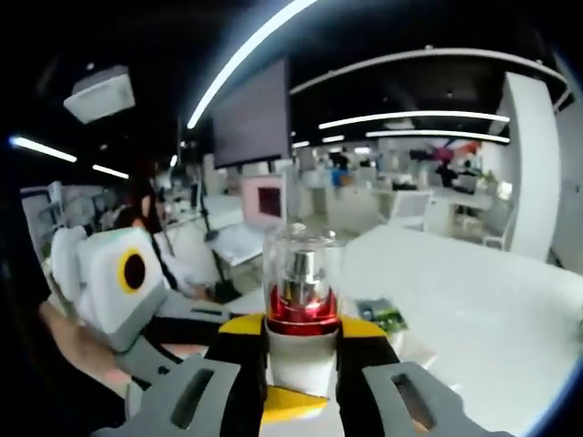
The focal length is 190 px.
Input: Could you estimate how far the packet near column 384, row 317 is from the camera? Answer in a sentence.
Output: Seen from the camera, the packet near column 384, row 317 lies at a depth of 45.9 cm.
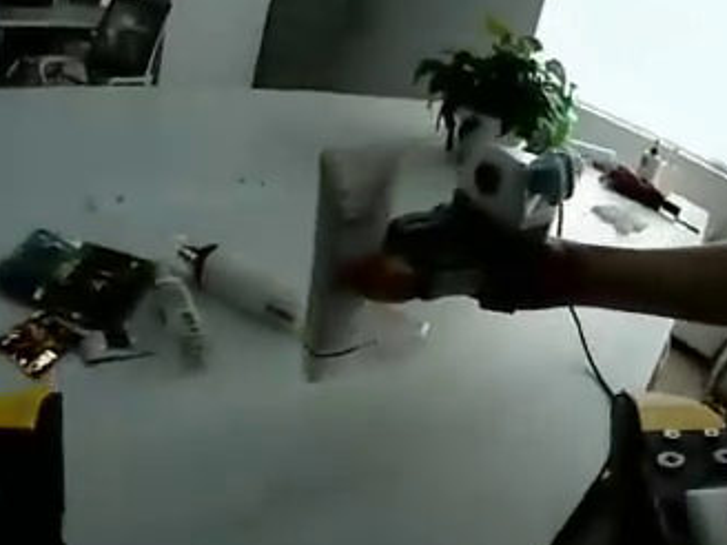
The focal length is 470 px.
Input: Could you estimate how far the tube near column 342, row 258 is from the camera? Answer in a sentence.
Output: Seen from the camera, the tube near column 342, row 258 lies at a depth of 29.7 cm.
